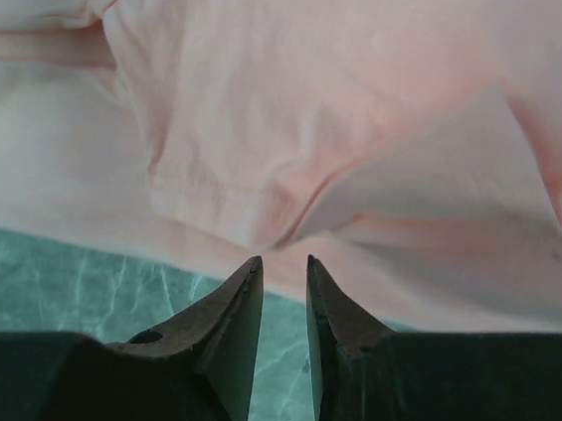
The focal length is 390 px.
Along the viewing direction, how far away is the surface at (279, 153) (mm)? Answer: 186 mm
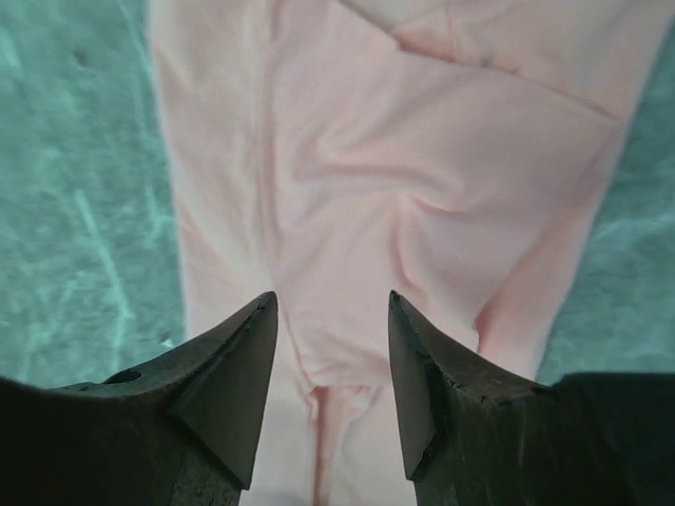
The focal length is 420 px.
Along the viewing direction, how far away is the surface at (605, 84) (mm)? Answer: 182 mm
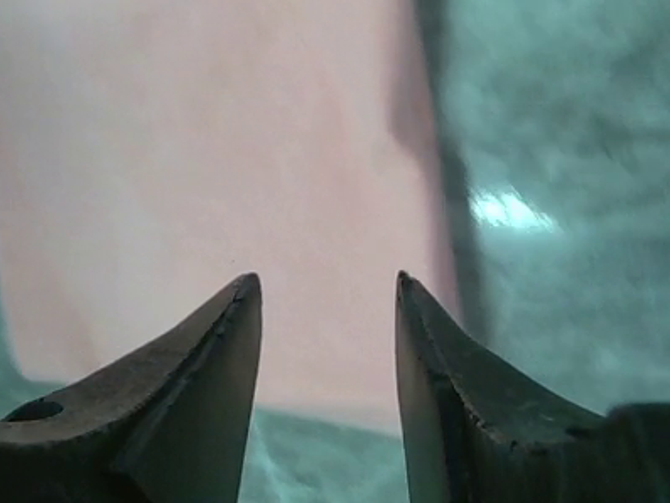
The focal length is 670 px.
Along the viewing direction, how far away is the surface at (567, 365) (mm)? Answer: 216 mm
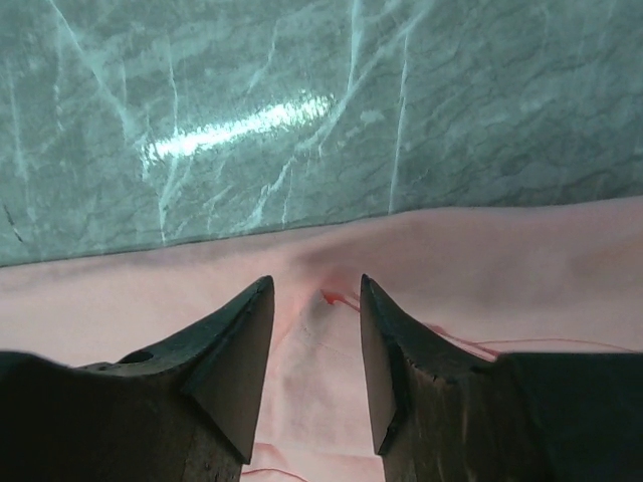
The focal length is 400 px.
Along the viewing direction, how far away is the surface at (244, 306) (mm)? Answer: 112 mm
